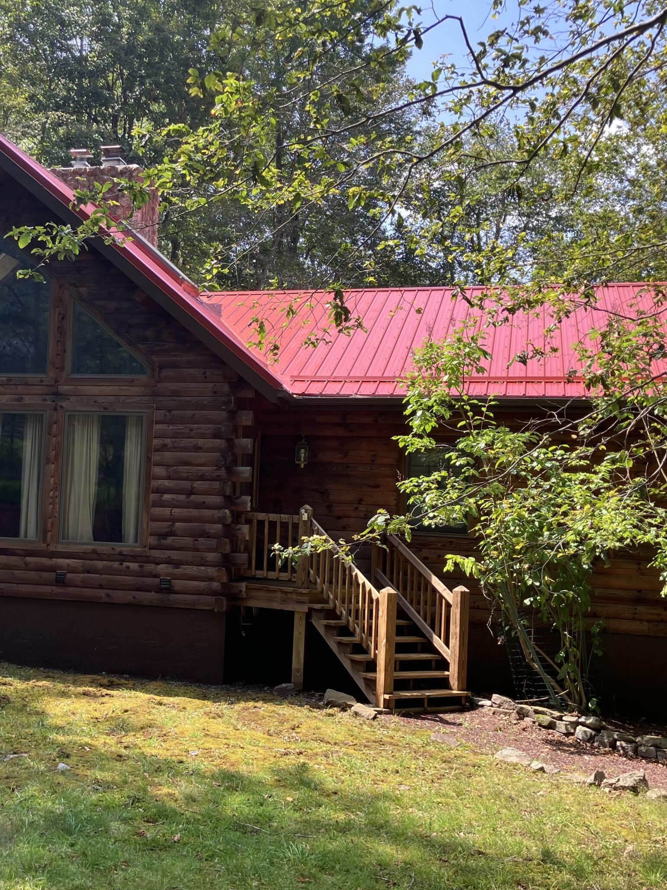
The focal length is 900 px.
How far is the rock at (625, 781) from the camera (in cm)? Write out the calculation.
Endpoints: (602, 788), (646, 778)
Physical span ≈ 36.7 cm
Span in the image = √((646 - 602)² + (788 - 778)²) = 45 px
Distance from the camera = focal length × physical span / span in the image = 900 × 36.7 / 45 = 734.0 cm
